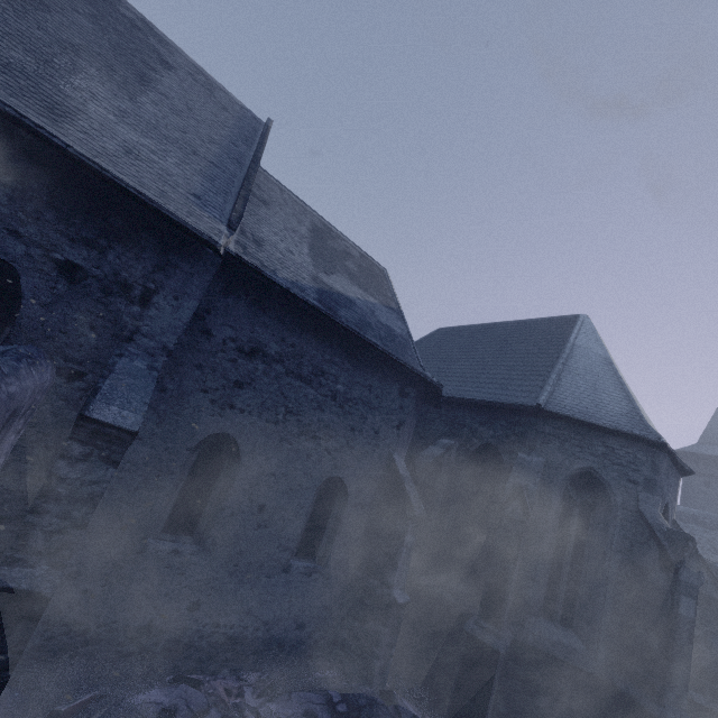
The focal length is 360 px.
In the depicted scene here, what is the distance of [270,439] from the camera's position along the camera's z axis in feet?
24.5

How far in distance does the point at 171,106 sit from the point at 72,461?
25.4 ft

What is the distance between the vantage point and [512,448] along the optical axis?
9.76m

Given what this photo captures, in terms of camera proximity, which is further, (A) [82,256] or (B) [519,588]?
(B) [519,588]

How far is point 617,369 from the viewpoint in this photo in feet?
36.4

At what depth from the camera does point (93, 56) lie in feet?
22.7

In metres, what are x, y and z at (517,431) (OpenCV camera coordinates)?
(4.36, 1.99, 9.86)

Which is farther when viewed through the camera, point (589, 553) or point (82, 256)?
point (589, 553)

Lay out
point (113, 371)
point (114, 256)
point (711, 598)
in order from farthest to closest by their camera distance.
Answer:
point (711, 598) → point (114, 256) → point (113, 371)

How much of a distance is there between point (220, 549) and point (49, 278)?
5384 mm

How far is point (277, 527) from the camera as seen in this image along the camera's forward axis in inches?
297

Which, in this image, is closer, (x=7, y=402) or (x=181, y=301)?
(x=7, y=402)

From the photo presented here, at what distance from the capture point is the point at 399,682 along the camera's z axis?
838cm

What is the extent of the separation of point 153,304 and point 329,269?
195 inches

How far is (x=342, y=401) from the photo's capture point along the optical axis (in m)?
8.55

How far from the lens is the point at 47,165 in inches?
204

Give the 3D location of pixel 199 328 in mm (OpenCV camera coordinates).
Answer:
(-2976, -574, 6684)

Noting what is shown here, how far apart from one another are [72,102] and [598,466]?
42.0 ft

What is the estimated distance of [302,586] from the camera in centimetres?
786

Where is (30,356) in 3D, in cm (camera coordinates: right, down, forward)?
(-407, -3, 446)

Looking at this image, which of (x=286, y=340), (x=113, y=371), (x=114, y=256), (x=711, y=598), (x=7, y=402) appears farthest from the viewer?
(x=711, y=598)

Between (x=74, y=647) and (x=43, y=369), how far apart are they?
4.45 m

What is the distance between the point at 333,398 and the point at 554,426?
5.77 meters
